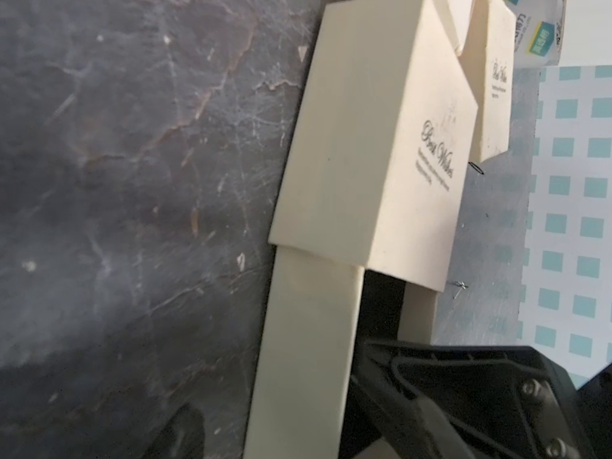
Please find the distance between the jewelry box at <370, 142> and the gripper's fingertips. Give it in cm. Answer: 7.4 centimeters.
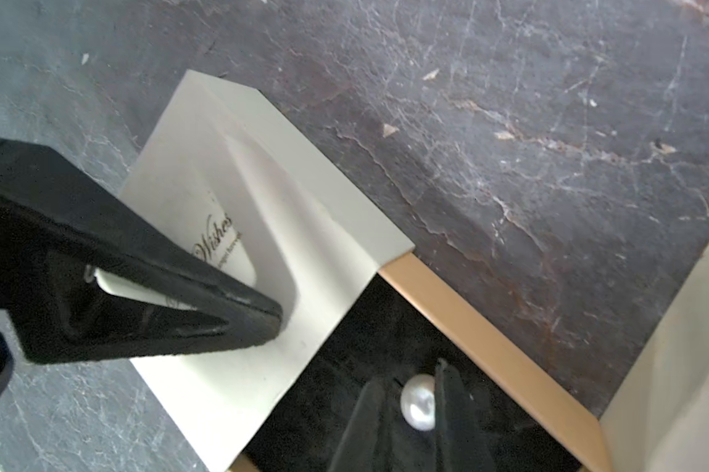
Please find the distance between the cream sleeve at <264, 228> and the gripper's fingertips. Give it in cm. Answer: 6.8 centimeters.
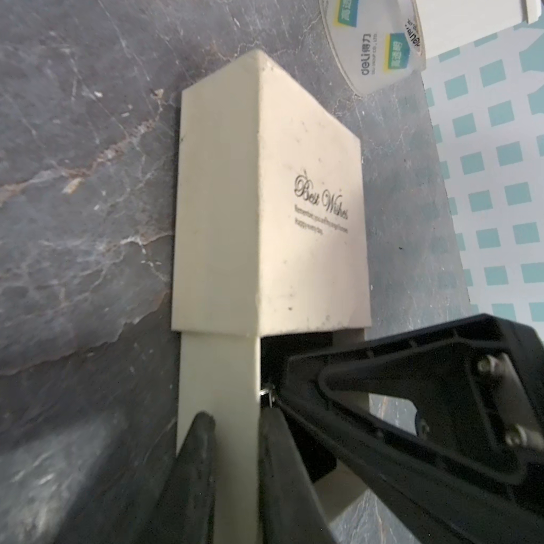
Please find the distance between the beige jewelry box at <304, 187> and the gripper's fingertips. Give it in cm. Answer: 7.5 centimeters.
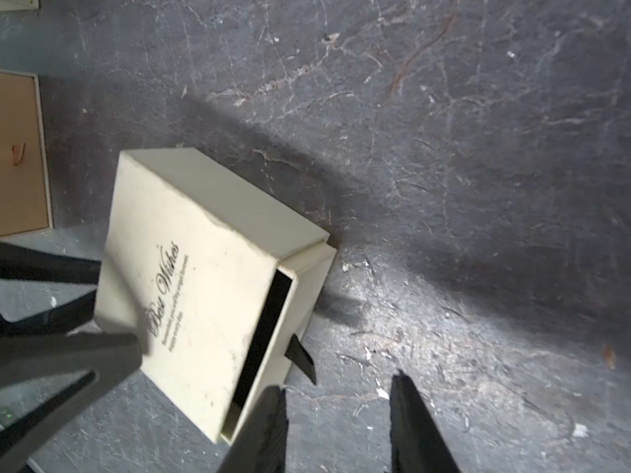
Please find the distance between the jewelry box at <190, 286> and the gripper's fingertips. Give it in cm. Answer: 6.8 centimeters.
